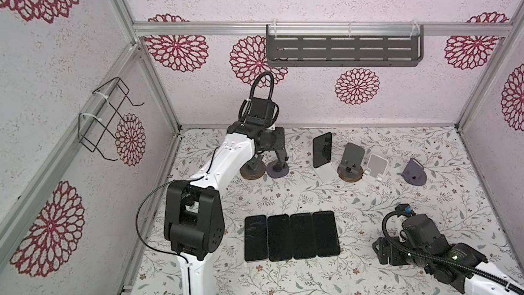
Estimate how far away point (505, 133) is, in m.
1.02
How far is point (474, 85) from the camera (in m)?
1.14
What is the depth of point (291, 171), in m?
1.10
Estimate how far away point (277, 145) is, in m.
0.87
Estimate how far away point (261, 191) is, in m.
1.05
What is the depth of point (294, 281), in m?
0.85
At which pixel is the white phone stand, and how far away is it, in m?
(328, 175), 1.085 m
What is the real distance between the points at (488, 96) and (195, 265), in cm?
112.9
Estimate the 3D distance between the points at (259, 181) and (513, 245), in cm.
86.2
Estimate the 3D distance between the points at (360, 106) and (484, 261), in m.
0.78
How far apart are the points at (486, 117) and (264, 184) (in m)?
0.87
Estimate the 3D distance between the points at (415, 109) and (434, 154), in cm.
21.3
